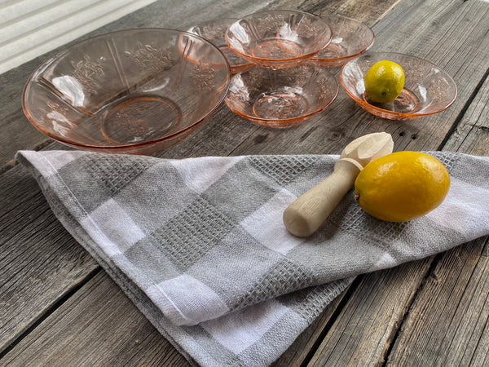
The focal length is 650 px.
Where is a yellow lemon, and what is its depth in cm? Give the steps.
Pixel: (402, 186)
Edges: (354, 194), (449, 177)
Apparent span = √((449 - 354)² + (194 - 177)²) = 97 px
Physical span ≈ 7.7 cm
Distance = focal length · physical span / apparent span = 650 · 7.7 / 97 = 51.6 cm
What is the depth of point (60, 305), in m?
0.509
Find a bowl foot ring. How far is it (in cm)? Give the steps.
Pixel: (140, 119)
Edges: (100, 128), (180, 111)
Apparent span = √((180 - 100)² + (128 - 111)²) = 82 px
Physical span ≈ 8.4 cm
Distance = focal length · physical span / apparent span = 650 · 8.4 / 82 = 66.6 cm
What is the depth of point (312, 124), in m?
0.662
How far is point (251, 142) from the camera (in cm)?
64.1
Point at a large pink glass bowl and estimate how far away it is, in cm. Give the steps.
Pixel: (128, 90)
Edges: (24, 107), (229, 74)
Apparent span = √((229 - 24)² + (107 - 74)²) = 208 px
Physical span ≈ 21.5 cm
Distance = focal length · physical span / apparent span = 650 · 21.5 / 208 = 67.2 cm
